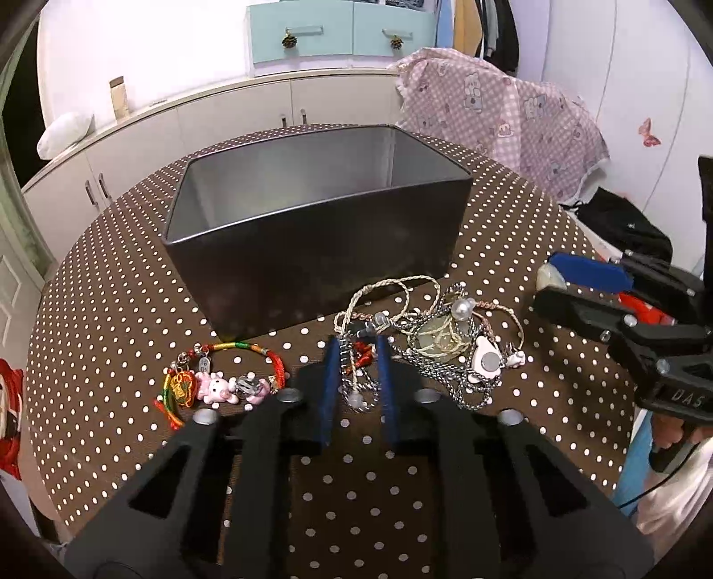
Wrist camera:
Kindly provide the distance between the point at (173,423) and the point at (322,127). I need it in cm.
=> 41.7 centimetres
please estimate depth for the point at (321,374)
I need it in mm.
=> 90 millimetres
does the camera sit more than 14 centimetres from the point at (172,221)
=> nope
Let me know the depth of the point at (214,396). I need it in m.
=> 0.103 metres
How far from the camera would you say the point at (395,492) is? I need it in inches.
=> 3.3 inches
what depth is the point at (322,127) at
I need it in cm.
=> 38.2 centimetres
